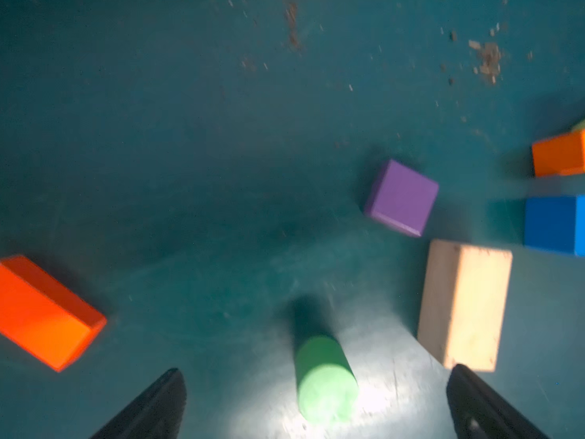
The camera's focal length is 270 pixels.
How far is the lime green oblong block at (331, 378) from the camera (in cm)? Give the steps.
Actual size ~ 2.7 cm
Endpoints: (297, 382), (354, 377)
Apparent size = sqrt((354 - 297)**2 + (382 - 377)**2) = 57 px
Depth = focal length * actual size / apparent size = 270 * 2.7 / 57 = 12.8 cm
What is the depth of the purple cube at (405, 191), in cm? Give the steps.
Actual size ~ 3.0 cm
Endpoints: (388, 226), (416, 172)
Apparent size = sqrt((416 - 388)**2 + (226 - 172)**2) = 61 px
Depth = focal length * actual size / apparent size = 270 * 3.0 / 61 = 13.3 cm
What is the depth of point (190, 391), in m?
0.145
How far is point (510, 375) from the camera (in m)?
0.167
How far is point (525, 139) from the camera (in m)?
0.160
